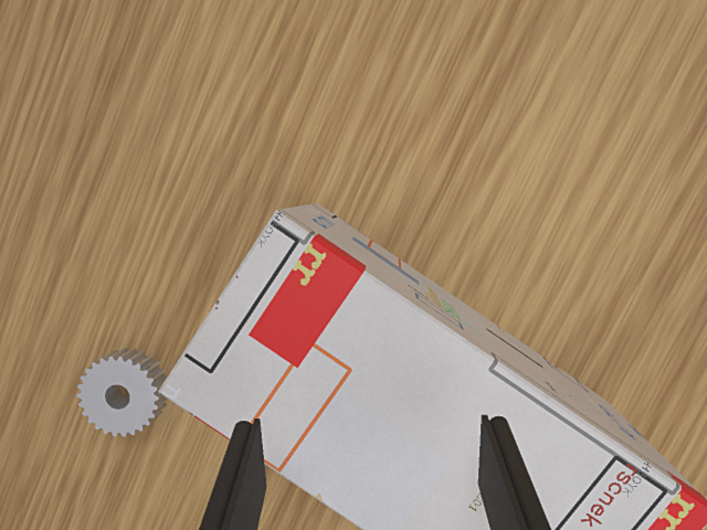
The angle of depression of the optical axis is 82°.
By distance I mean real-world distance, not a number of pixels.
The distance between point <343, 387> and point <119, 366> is 0.11 metres.
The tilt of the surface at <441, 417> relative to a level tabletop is 0°.
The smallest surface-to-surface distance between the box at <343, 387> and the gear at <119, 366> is 0.04 metres.
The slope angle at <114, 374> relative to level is 0°.
